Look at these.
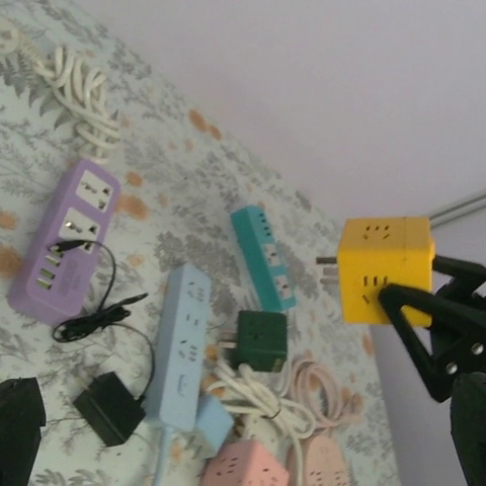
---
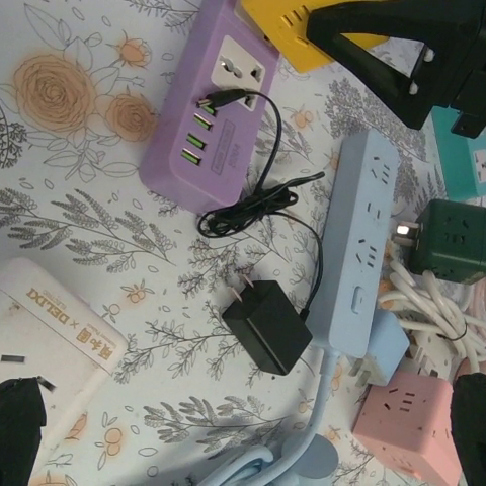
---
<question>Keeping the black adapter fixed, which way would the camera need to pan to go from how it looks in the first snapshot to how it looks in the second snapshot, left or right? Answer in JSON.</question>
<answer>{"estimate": "left"}</answer>
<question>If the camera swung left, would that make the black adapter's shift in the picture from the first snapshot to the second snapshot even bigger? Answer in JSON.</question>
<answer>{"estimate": "yes"}</answer>
